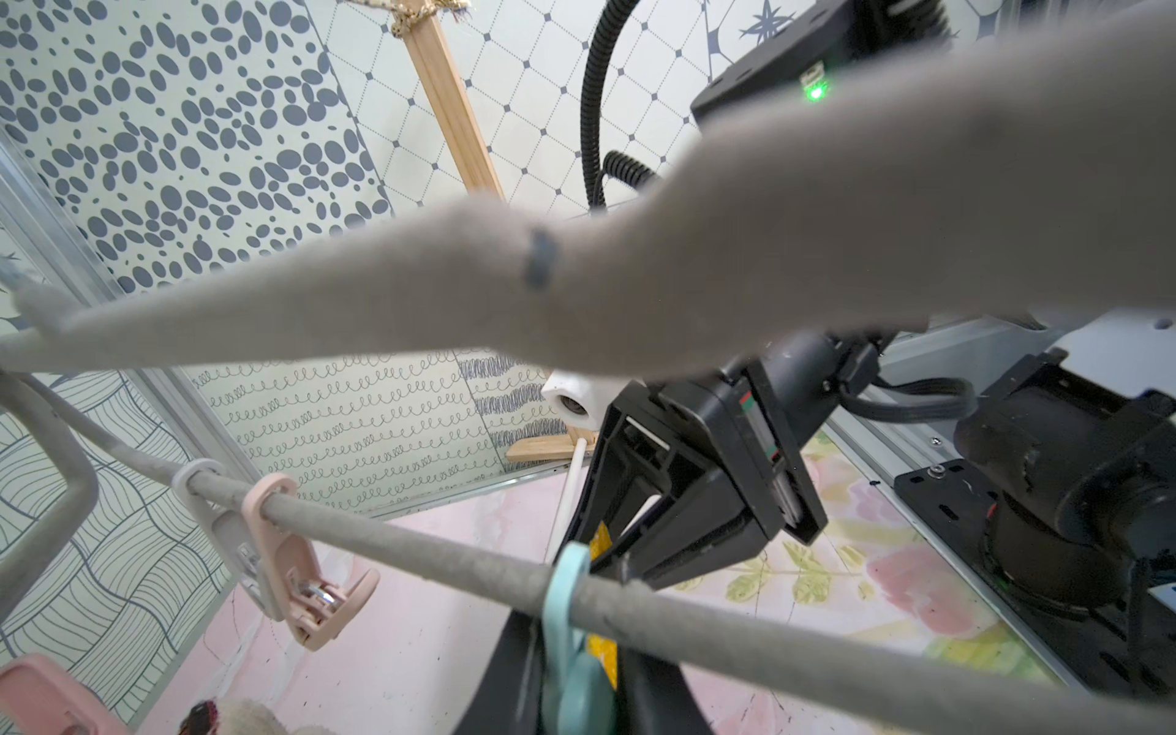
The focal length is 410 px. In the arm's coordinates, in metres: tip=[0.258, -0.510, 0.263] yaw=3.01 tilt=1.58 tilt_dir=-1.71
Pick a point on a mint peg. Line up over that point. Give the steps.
Mint peg: pixel (558, 619)
Where the gripper would land: below the picture
Gap right in the picture ≈ 0.004 m
Gap up in the picture ≈ -0.022 m (as if seen from straight overhead; perspective puts the point's pixel above the landing spot)
Picture right, in the arm's axes = (cos(yaw), sin(yaw)) = (cos(3.01), sin(3.01)) = (-0.991, 0.131)
Picture up, in the arm's axes = (-sin(yaw), cos(yaw)) = (-0.131, -0.991)
Move = gap right × picture right + gap up × picture up = 0.004 × (-0.991, 0.131) + (-0.022) × (-0.131, -0.991) = (-0.001, 0.022) m
Target = tip + move = (0.258, -0.510) + (-0.001, 0.022) = (0.257, -0.488) m
Distance to move = √((-0.001)² + 0.022²) = 0.022 m
Lined up to begin with (within 0.02 m)? 0.022 ≥ 0.02, so no
